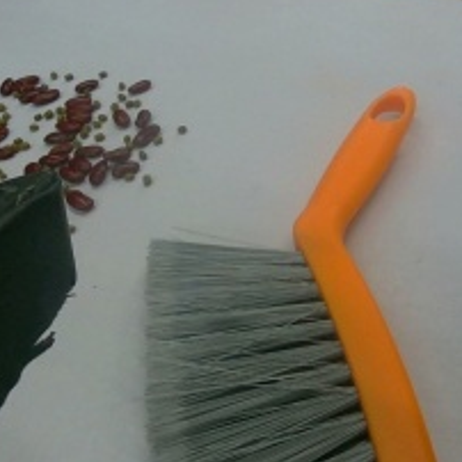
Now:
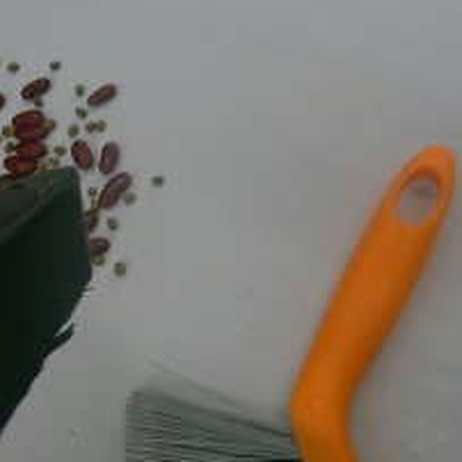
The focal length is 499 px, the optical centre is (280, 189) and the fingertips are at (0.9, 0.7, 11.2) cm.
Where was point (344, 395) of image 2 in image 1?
[342, 225]
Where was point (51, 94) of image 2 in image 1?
[99, 90]
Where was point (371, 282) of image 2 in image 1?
[357, 154]
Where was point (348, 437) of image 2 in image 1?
[348, 250]
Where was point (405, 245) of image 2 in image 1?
[381, 131]
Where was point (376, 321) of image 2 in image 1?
[362, 178]
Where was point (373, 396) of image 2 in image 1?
[364, 239]
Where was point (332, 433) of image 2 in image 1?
[333, 239]
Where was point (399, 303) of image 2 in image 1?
[380, 170]
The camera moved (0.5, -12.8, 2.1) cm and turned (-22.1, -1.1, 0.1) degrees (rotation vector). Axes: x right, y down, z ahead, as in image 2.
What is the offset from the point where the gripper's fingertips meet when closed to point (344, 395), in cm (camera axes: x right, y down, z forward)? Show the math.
Match in image 1: (342, 225)
Lens distortion: small
Corrected for the turn = (342, 225) rotated by (22.1, 1.1, -0.1) degrees = (355, 27)
Disparity in y = 27 - 395 = -368 px
Pixels from centre = 27 - 189 = -162 px
Depth = (focal length × move down - pixels from centre × move ahead) / disparity = (499 × (-12.8) - (-162) × 2.1) / (-368) = (-6387.2 - (-340.2)) / (-368) = -6047 / (-368) = 16.4 cm
Right of the camera = (x - centre x) × depth / focal length = (344 - 280) × 16.4 / 499 = 2.1 cm
Down from the camera = (y - centre y) × depth / focal length = (395 - 189) × 16.4 / 499 = 6.8 cm
Offset = (right, down, depth) - fingertips = (2.1, 6.8, 16.4) - (0.9, 0.7, 11.2) = (1.2, 6.1, 5.2) cm
Would the fingertips close on that exact spot? no
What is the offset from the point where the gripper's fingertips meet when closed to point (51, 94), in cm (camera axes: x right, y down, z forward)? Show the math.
Match in image 1: (99, 90)
Lens distortion: small
Corrected for the turn = (99, 90) rotated by (22.1, 1.1, -0.1) degrees = (79, -137)
Disparity in y = -137 - 94 = -231 px
Pixels from centre = -137 - 189 = -326 px
Depth = (focal length × move down - pixels from centre × move ahead) / disparity = (499 × (-12.8) - (-326) × 2.1) / (-231) = (-6387.2 - (-684.6)) / (-231) = -5702.6 / (-231) = 24.7 cm
Right of the camera = (x - centre x) × depth / focal length = (51 - 280) × 24.7 / 499 = -11.3 cm
Down from the camera = (y - centre y) × depth / focal length = (94 - 189) × 24.7 / 499 = -4.7 cm
Offset = (right, down, depth) - fingertips = (-11.3, -4.7, 24.7) - (0.9, 0.7, 11.2) = (-12.2, -5.4, 13.5) cm
Would the fingertips close on that exact spot? no
